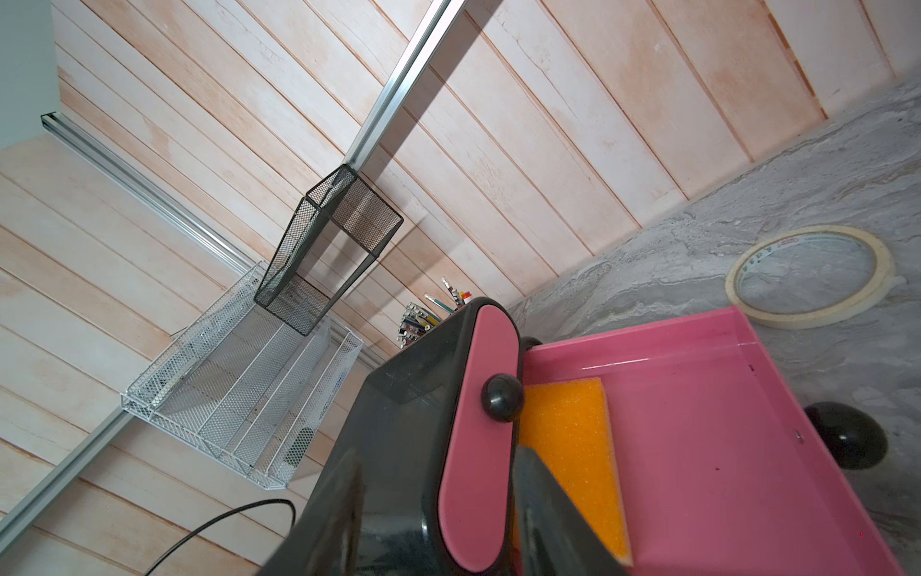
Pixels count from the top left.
Prompt: If you slide a card upward over the picture from the bottom, which of the tape roll near column 823, row 317 or the orange sponge near column 564, row 421 disappears sooner?
Options: the tape roll | the orange sponge
Response: the orange sponge

Prompt: Imagine looking back at the camera from the far side of the scene. Would the tape roll near column 823, row 317 be on your right or left compared to the orange sponge near column 564, row 421?
Options: right | left
Response: left

Prompt: Which direction, right or left, do you sweep the tape roll near column 823, row 317 to get it closer to the gripper, as the camera sees it?
Options: right | left
Response: left

